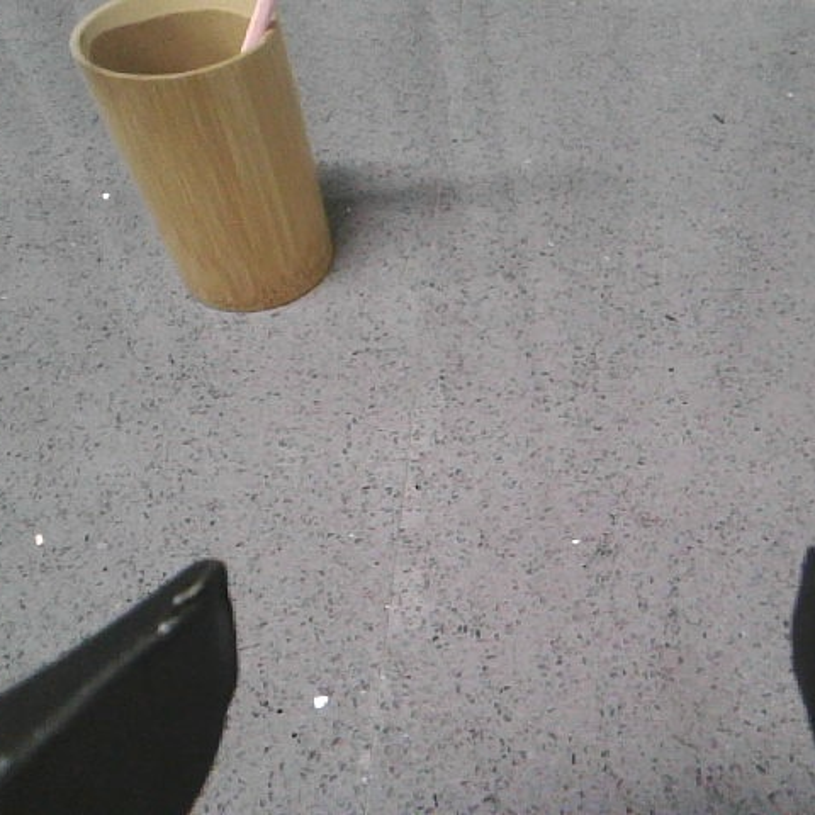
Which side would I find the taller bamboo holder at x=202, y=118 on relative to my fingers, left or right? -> left
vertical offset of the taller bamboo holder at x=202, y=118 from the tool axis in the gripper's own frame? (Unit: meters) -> up by 0.054
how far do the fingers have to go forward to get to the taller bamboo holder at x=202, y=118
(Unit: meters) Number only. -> 0.249
